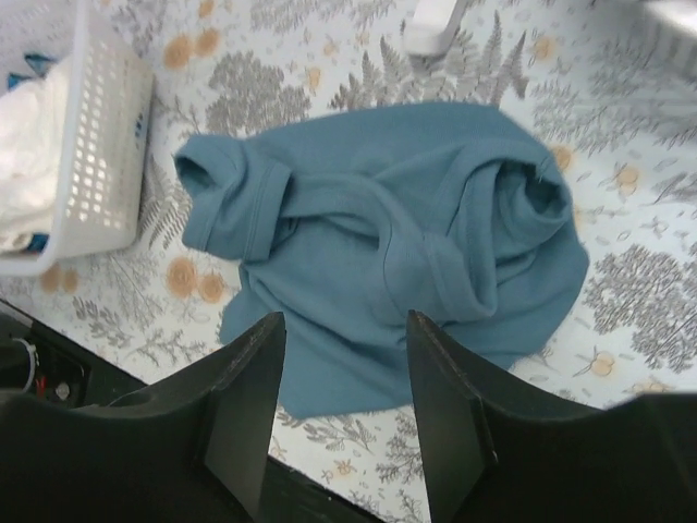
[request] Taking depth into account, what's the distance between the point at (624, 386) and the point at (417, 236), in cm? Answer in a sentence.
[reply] From the point at (624, 386) to the point at (417, 236) it is 15.9 cm.
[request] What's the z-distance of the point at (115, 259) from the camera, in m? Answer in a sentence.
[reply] In this image, the depth of the point at (115, 259) is roughly 0.462 m.
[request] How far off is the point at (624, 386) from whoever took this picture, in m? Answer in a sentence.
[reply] The distance from the camera to the point at (624, 386) is 0.258 m.
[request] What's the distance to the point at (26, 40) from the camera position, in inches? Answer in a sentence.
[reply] From the lens, the point at (26, 40) is about 18.0 in away.
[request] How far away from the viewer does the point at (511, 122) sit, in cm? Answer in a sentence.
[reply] The estimated depth of the point at (511, 122) from the camera is 27.9 cm.
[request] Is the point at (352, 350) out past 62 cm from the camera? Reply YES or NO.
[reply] NO
